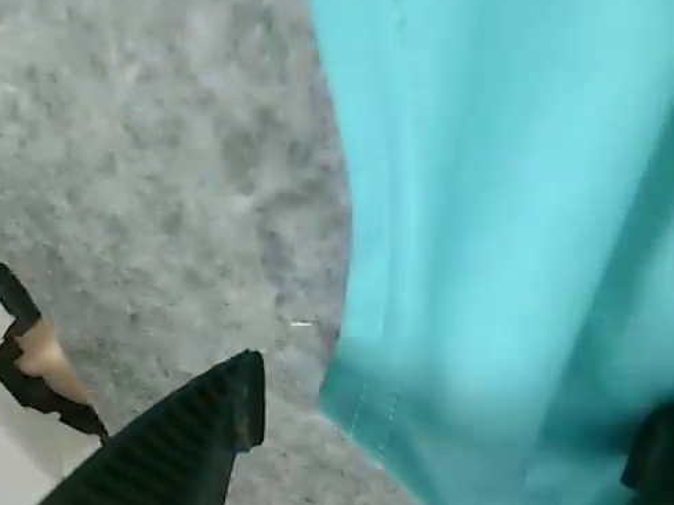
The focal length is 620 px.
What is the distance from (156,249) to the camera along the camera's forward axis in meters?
0.132

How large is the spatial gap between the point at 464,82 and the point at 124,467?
0.076 meters

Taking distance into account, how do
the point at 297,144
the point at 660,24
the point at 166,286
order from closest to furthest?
the point at 660,24 → the point at 297,144 → the point at 166,286

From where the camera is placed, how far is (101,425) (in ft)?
0.606

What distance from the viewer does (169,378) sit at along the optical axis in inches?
6.23

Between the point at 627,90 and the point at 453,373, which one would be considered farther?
the point at 453,373

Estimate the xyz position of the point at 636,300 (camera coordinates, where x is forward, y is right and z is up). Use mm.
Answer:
(101, 47, -8)

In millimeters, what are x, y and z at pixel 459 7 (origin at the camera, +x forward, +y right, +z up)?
(85, 16, 33)

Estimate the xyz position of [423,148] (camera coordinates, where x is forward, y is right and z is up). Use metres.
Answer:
(0.099, 0.013, 0.016)

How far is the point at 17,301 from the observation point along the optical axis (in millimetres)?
161

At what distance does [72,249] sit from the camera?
0.143 m

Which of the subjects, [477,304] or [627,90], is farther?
[477,304]

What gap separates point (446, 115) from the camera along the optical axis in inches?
3.72

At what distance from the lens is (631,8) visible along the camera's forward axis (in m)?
0.078

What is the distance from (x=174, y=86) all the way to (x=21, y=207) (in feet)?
0.194

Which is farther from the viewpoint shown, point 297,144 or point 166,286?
point 166,286

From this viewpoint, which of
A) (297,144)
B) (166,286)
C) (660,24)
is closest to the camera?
(660,24)

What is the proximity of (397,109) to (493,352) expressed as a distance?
47mm

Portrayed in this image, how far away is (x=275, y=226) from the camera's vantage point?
11.7cm

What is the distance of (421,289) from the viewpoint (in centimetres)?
11.3

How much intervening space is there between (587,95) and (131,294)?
0.344 ft

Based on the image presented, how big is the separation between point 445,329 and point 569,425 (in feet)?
0.100
